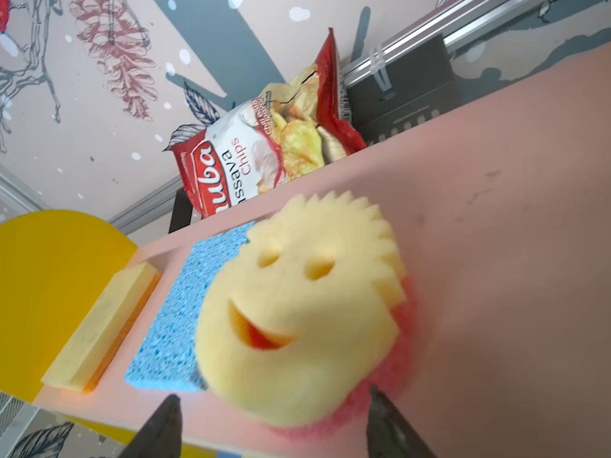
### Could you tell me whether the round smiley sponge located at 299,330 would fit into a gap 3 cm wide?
no

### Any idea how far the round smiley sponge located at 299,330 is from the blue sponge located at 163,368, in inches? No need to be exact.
5

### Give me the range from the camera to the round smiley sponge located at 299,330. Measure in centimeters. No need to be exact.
11

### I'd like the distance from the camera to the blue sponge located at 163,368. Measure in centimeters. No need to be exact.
19

